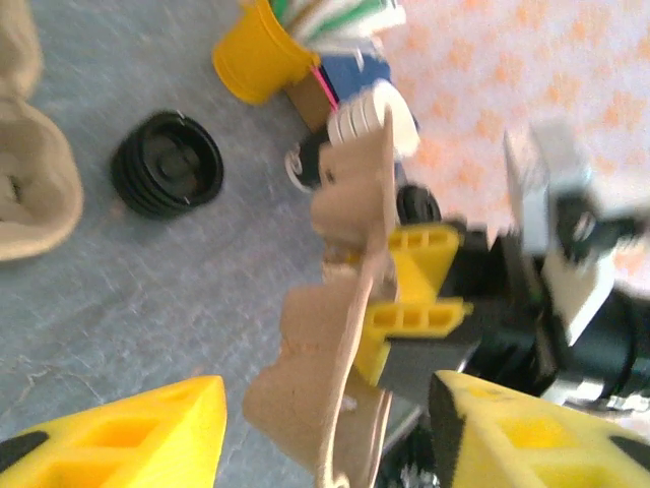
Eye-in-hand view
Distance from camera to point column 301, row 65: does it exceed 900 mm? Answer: No.
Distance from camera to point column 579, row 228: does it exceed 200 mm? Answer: No.
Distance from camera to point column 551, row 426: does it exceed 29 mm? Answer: Yes.
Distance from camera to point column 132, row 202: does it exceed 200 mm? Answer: Yes.
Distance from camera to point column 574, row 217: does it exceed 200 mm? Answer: No.
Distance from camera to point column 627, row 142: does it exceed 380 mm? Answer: Yes.
